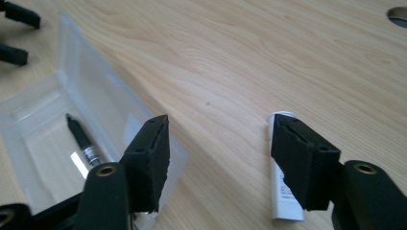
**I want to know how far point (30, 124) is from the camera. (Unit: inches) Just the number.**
9.0

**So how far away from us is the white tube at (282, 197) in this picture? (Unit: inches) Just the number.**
6.1

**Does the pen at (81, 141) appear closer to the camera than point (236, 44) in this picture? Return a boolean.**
True

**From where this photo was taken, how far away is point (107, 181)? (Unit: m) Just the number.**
0.062

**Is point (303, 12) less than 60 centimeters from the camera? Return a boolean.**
True

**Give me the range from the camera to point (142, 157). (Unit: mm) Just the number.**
69

